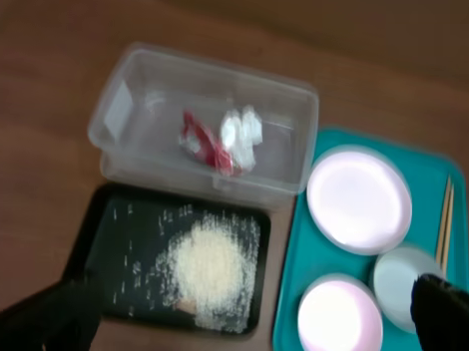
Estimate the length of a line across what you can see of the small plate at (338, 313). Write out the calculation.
Physical size ~ 11.5 cm
Edges: (298, 312), (379, 312)
Size in the image = 379 - 298 = 81 px
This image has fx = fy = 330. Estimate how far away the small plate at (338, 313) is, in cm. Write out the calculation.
Distance from the camera = focal length * physical size / size in the image = 330 * 11.5 / 81 = 46.9 cm
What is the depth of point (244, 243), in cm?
51.2
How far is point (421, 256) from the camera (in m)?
0.503
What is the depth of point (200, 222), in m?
0.515
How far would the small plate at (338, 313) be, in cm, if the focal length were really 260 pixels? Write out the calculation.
Distance from the camera = focal length * physical size / size in the image = 260 * 11.5 / 81 = 36.9 cm
